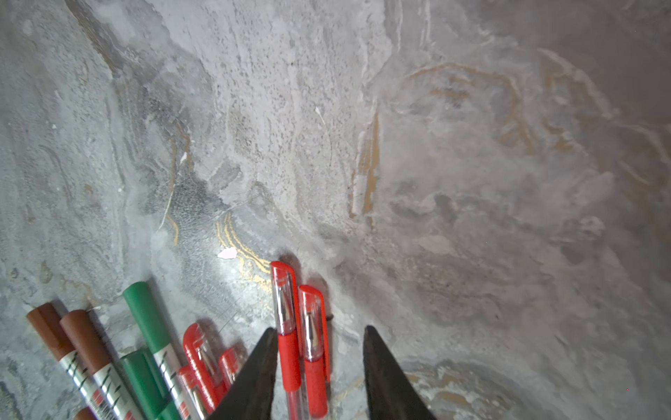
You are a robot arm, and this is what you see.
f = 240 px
Operator: Does the photo show a green cap?
Robot: Yes
Operator: Please tell me the depth of the spot at 104,79 as seen from the camera.
Robot: About 15.3cm
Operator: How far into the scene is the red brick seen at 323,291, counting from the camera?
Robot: Not in frame
Operator: Is the spot at 262,309 nearer to the camera than the spot at 92,221, or the other way round?
Robot: The spot at 262,309
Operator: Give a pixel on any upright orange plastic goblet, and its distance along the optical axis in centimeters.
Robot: No upright orange plastic goblet in view
